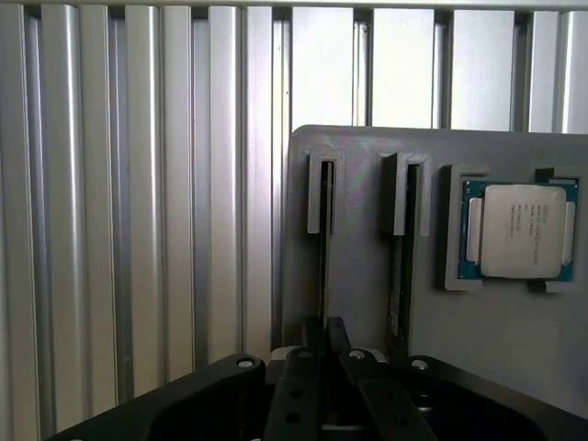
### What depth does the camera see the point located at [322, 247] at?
6.7 in

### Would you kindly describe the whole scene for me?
A grey plate with raised brackets lies on a surface of parallel silvery slats. A processor sits in the brackets on the right side of the plate, and two narrow vertical slots are to its left. Dark gripper fingers reach in from the bottom of the view.

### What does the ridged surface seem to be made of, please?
Metal, possibly aluminium.

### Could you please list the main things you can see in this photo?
I can see a black gripper, a grey fixture with slots, a computer processor and a ridged silver surface.

